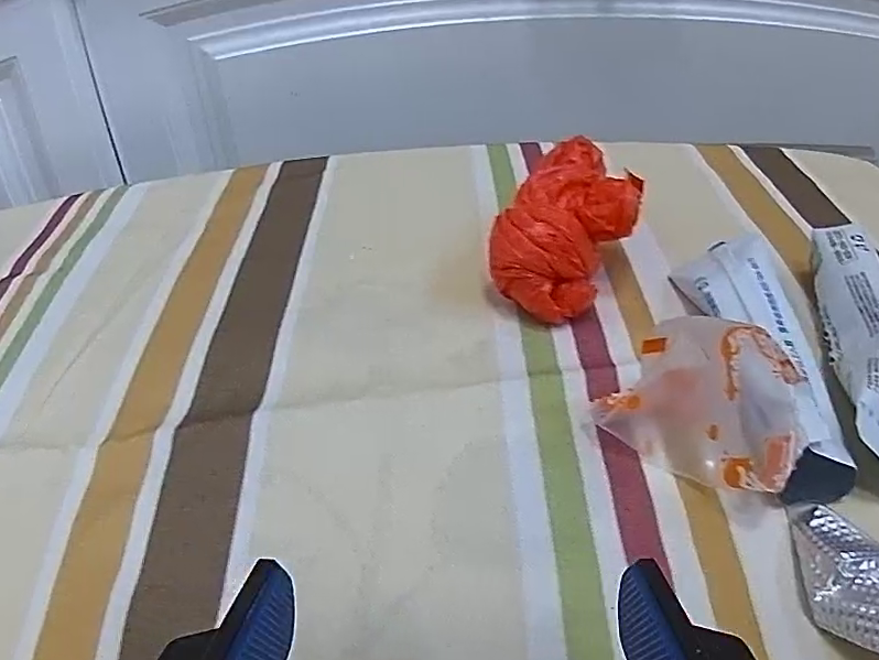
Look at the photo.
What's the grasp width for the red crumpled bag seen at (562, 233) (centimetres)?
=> 4.2 cm.
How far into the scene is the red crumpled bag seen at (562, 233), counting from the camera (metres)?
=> 0.247 m.
